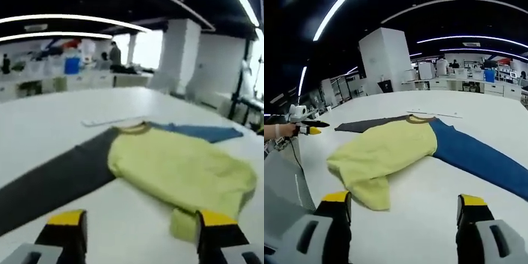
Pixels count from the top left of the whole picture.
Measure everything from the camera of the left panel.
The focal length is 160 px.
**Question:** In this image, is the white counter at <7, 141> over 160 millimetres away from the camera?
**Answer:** Yes

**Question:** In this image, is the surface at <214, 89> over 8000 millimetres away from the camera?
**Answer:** No

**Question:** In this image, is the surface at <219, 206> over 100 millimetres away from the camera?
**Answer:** Yes

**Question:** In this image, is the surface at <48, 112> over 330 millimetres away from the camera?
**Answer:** Yes

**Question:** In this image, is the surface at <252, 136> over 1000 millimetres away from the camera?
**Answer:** No

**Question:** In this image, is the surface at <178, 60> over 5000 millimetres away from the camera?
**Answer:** No

